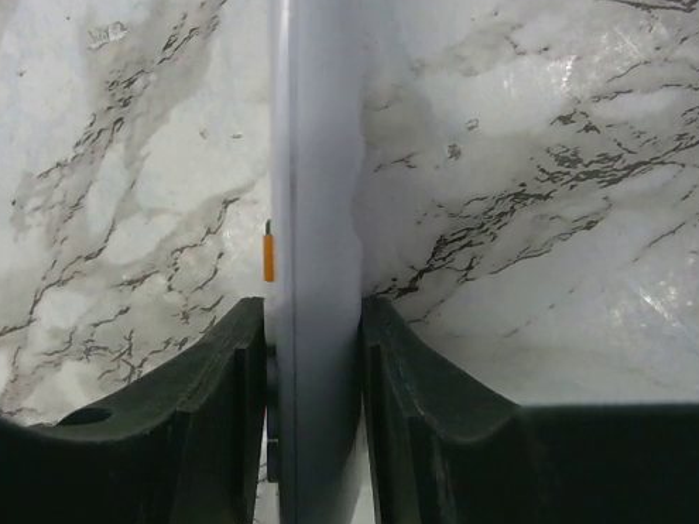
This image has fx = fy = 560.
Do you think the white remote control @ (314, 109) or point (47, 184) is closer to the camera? the white remote control @ (314, 109)
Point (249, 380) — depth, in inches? 4.1 inches
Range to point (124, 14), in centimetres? 15.4 centimetres
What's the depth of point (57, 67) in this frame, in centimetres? 16.3 centimetres
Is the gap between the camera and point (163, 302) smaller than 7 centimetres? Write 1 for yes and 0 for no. 0
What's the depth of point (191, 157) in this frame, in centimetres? 15.8 centimetres
